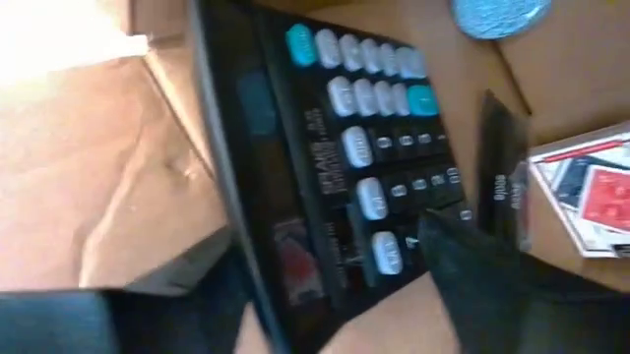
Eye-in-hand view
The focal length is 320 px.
The TCP must translate sideways to align with the card pack at (591, 192), by 196mm right.
Pointing the fingers straight at the black calculator at (344, 168) calls for a shift of 1mm left and 21mm up.
Looking down the gripper's axis, the fingertips are behind the black calculator at (344, 168) by 6mm.
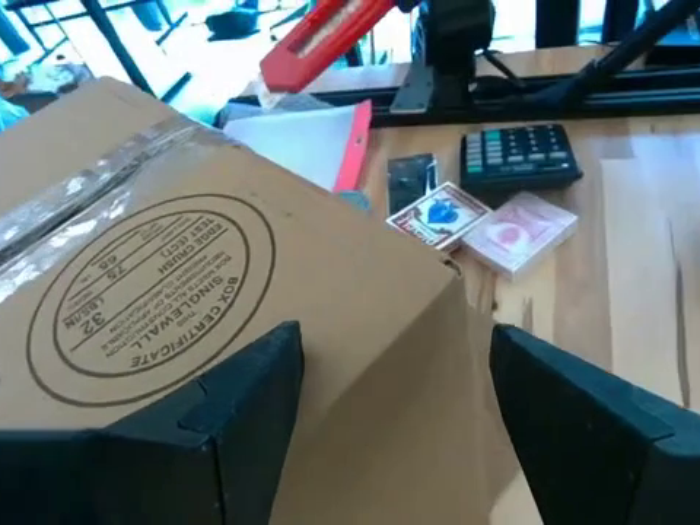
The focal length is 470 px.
The TCP must translate sideways to align with the round stamp, by 66mm left.
Looking down the gripper's axis, the fingertips are behind the round stamp by 22mm.
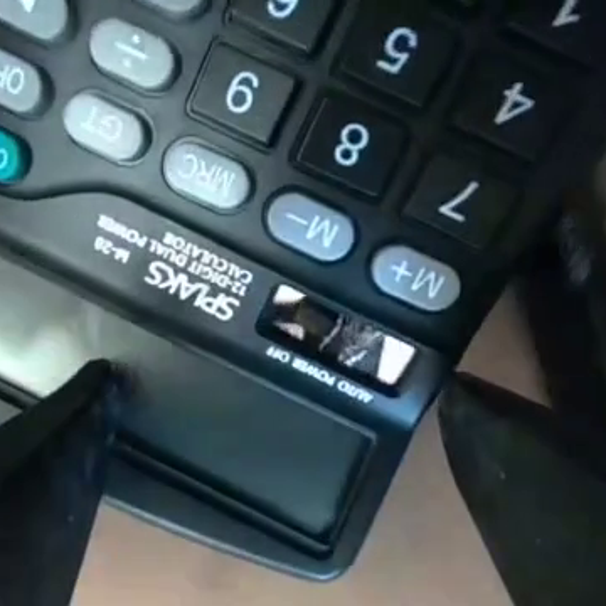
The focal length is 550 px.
The TCP must translate sideways to align with the black calculator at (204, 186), by 17mm left.
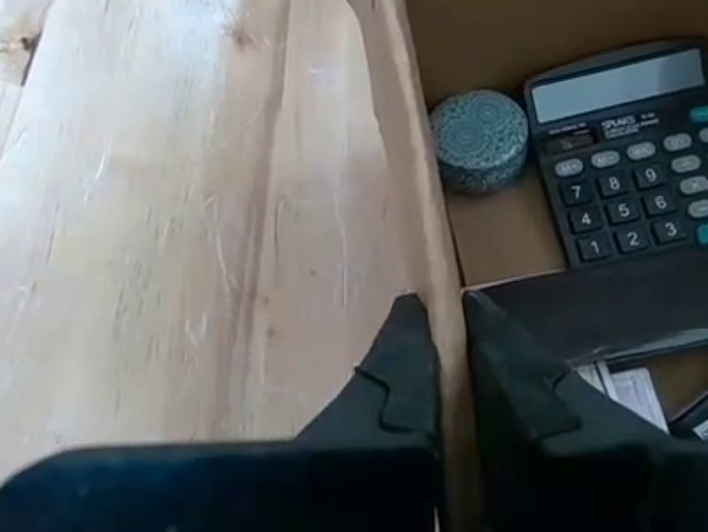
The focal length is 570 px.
The TCP must translate sideways to align with the calculator at (643, 159), by 90mm right.
